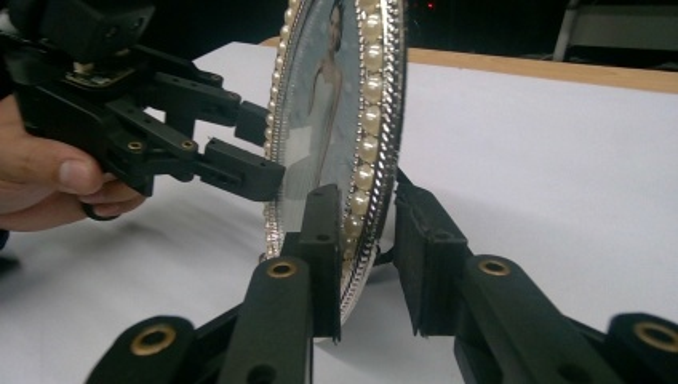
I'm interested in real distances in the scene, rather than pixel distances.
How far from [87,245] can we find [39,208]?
6.1 centimetres

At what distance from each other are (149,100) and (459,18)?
165.1 cm

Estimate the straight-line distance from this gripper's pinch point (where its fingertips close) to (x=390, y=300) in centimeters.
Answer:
10.1

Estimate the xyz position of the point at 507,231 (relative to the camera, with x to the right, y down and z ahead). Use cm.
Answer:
(10.8, 2.5, 22.1)

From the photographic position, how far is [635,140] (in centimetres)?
27.1

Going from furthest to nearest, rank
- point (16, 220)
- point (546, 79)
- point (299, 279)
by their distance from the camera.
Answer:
point (546, 79) > point (16, 220) > point (299, 279)

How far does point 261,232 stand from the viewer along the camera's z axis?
24.8 cm

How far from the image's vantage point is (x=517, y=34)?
1.469 m

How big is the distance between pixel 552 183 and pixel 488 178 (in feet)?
0.141

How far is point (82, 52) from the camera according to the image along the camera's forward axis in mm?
164

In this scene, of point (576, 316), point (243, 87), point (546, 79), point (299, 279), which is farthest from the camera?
point (243, 87)

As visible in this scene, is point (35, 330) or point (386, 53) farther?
point (35, 330)

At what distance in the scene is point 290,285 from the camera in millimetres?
63

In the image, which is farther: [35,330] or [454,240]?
[35,330]

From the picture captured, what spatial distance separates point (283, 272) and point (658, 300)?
208mm

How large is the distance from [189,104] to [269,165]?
76mm

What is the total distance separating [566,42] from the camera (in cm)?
136.0

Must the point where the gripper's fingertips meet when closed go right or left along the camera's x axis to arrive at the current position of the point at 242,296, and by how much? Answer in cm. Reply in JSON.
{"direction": "left", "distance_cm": 6.7}

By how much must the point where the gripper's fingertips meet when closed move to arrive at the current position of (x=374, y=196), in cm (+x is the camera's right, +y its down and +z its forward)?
(0.1, -0.5, -2.1)

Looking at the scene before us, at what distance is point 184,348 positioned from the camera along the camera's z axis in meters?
0.054

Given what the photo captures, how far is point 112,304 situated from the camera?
21.6 centimetres

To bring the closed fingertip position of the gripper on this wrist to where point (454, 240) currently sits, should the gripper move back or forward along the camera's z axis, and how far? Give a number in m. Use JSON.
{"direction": "back", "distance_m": 0.038}

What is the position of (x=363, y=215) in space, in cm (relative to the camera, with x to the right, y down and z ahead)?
(0.7, 0.6, 9.2)

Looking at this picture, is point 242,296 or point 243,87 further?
point 243,87

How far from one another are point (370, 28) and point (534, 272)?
174 mm

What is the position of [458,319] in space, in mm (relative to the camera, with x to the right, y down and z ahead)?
(26, 28, 76)

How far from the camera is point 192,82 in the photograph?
0.214 meters
